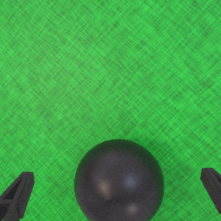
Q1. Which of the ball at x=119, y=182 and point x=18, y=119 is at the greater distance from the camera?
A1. Point x=18, y=119

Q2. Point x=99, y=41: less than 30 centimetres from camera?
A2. Yes

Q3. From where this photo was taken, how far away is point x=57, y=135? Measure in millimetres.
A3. Roughly 237 millimetres

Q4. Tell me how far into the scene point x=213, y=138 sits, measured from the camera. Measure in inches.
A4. Roughly 8.3 inches

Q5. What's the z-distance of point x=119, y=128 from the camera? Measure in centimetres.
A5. Roughly 22.5 centimetres

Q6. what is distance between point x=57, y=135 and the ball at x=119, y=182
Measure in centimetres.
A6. Roughly 9.6 centimetres

